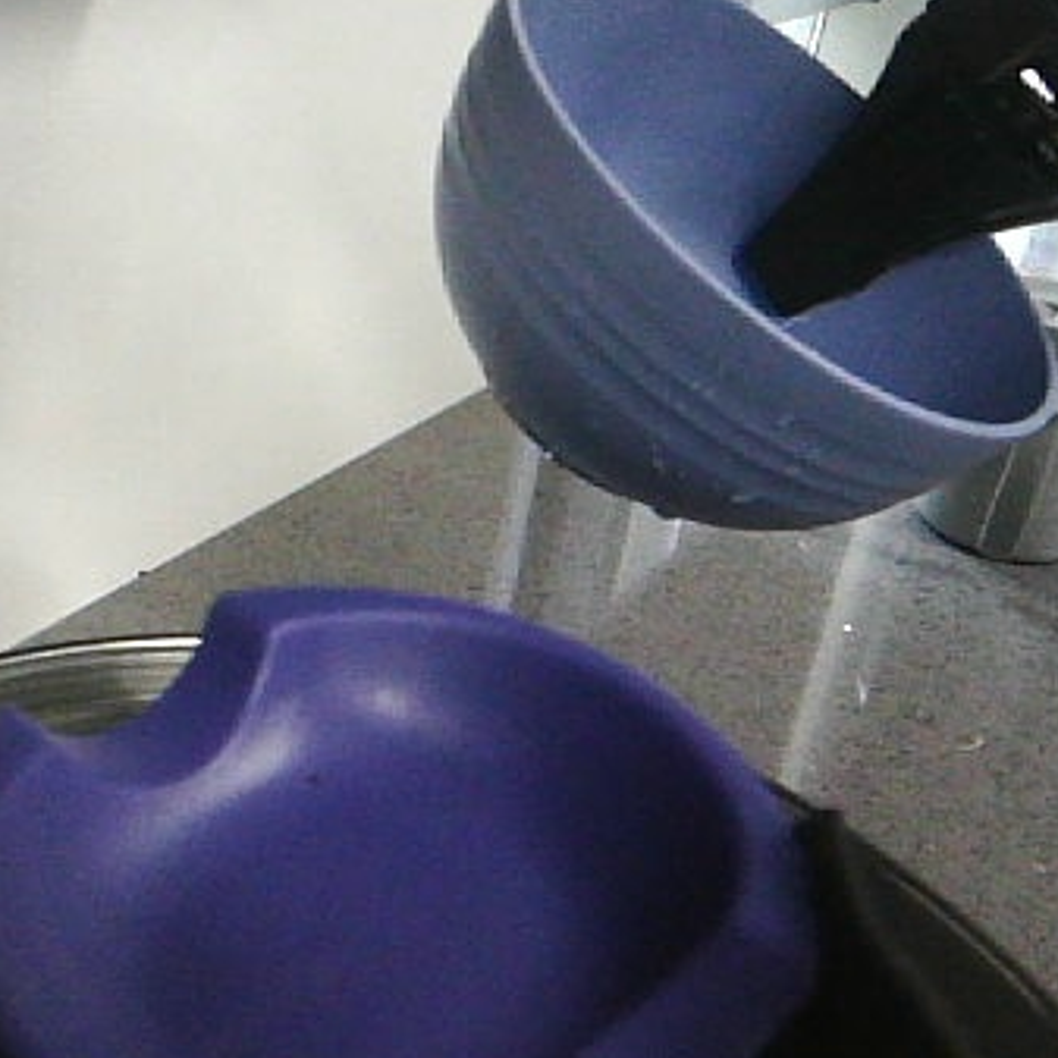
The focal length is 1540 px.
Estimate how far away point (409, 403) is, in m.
0.810
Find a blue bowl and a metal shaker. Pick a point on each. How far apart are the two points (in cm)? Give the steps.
Blue bowl: at (632, 120), depth ≈ 37.7 cm
Metal shaker: at (1025, 510), depth ≈ 75.6 cm
Difference in the image plane ≈ 26.9 cm
Depth difference = 75.6 - 37.7 = 37.9 cm
Total distance = √(difference in the image plane² + depth difference²) = √(26.9² + 37.9²) = 46.5 cm
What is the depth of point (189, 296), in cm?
61.1
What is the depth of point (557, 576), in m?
0.703
